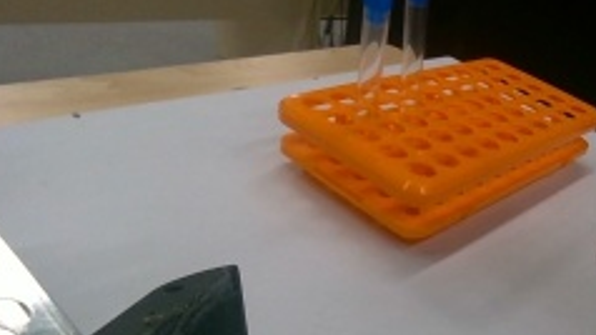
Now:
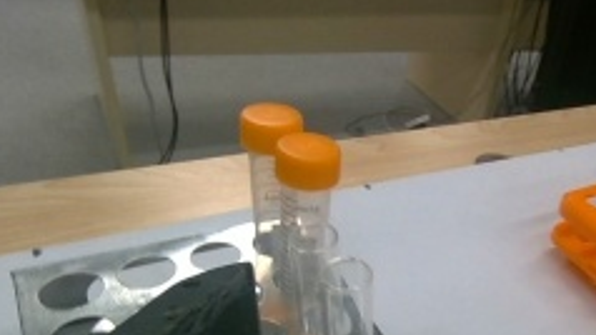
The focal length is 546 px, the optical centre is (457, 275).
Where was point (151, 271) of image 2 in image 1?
out of view
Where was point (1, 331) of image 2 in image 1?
out of view
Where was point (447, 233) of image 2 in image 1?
[168, 154]
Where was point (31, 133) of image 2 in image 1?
out of view
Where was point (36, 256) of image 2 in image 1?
out of view
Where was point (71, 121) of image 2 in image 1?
out of view
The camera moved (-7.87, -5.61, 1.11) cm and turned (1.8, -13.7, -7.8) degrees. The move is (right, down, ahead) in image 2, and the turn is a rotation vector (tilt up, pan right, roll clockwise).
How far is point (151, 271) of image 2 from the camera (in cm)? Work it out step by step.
Match in image 1: out of view, so can't triangulate
Depth by eye ≈ 19.4 cm
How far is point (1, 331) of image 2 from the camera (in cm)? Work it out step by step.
Match in image 1: out of view, so can't triangulate
Depth by eye ≈ 24.8 cm
